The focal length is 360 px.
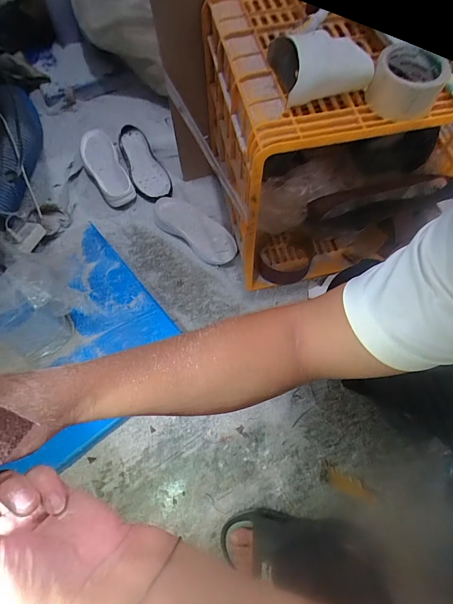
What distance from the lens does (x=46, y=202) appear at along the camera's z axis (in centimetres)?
107.5

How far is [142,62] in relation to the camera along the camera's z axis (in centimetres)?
110.3

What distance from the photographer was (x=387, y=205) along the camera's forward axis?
3.145 ft

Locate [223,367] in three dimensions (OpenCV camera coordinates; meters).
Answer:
(-0.002, 0.059, 0.330)

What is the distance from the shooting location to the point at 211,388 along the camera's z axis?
32.5cm

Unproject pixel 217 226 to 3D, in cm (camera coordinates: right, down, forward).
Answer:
(-2.6, -21.2, 100.6)

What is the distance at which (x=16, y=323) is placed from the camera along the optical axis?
689 millimetres

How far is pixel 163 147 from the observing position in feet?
3.835

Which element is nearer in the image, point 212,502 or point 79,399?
point 79,399

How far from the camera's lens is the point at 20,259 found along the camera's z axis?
2.085 ft

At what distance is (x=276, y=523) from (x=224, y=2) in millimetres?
974

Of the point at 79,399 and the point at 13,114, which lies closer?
the point at 79,399

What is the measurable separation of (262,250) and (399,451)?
22.17 inches

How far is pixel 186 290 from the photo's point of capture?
3.147ft

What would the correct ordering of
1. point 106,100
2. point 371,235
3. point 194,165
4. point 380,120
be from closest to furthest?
point 380,120, point 371,235, point 194,165, point 106,100

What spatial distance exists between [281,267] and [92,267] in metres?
0.493

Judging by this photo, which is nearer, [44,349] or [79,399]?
[79,399]

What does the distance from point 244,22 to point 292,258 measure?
0.513 meters

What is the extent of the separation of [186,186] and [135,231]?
21.8 centimetres

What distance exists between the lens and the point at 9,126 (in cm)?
108.0

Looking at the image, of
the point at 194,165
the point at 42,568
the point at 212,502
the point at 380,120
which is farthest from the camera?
the point at 194,165

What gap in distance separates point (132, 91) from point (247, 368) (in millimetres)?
1273

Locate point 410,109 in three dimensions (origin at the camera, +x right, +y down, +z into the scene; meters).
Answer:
(0.254, -0.266, 0.499)
